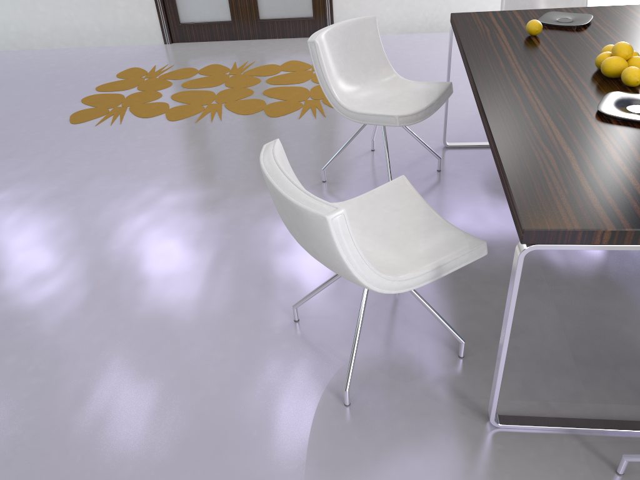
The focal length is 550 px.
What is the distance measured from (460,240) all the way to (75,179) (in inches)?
101

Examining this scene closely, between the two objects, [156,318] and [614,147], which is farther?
[156,318]

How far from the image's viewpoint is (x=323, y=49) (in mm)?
2766

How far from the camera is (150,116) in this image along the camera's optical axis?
4147mm

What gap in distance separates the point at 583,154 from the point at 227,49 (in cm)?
444

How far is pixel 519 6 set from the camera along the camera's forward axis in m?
3.44

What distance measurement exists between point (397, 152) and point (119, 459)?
7.62 ft

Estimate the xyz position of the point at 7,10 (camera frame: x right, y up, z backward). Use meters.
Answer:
(-3.20, 2.36, -5.69)

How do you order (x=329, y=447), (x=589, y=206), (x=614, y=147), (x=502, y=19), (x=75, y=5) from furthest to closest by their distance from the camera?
(x=75, y=5) → (x=502, y=19) → (x=329, y=447) → (x=614, y=147) → (x=589, y=206)

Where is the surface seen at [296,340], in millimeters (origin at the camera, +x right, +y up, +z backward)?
(-92, -393, -2174)

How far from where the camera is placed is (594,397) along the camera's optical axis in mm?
1863

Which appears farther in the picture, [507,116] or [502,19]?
[502,19]

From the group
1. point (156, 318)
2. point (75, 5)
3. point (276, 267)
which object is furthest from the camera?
point (75, 5)

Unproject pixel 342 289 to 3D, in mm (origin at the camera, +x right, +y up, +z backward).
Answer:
(96, -213, -2405)

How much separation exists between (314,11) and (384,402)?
447 centimetres

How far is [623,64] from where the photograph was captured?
2024 mm

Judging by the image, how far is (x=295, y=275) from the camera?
8.21 feet

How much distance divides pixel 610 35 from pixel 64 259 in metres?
2.76

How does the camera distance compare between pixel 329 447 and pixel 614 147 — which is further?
pixel 329 447

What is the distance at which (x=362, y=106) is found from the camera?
9.28 ft

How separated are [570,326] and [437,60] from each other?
10.5 feet

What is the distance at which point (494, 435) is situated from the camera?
177cm

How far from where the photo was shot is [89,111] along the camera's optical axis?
431 centimetres
